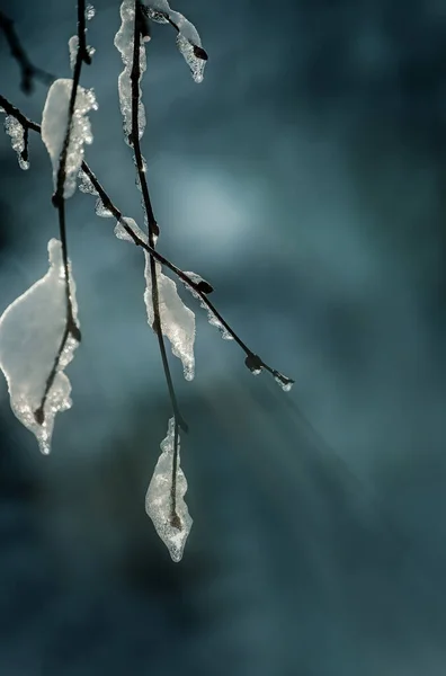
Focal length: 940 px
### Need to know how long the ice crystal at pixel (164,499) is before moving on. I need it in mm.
I'd say 35 mm.

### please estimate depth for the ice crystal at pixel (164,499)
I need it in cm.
The camera is 23 cm from the ice crystal at pixel (164,499).

